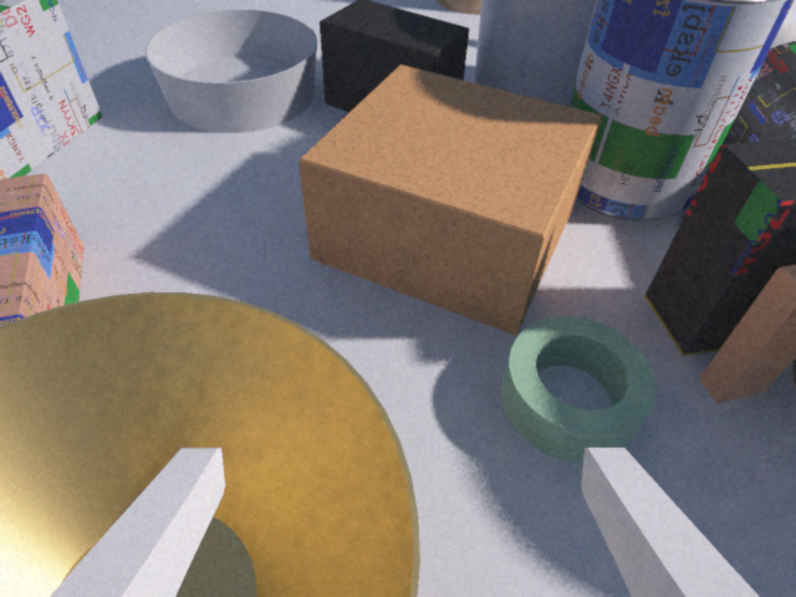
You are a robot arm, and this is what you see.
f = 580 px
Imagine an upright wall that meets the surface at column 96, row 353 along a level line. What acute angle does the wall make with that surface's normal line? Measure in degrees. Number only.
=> 55
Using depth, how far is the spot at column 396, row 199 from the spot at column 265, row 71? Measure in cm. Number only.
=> 21.5
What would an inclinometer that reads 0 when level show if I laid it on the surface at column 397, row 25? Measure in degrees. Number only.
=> 0
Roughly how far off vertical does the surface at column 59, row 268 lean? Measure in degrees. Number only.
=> 0
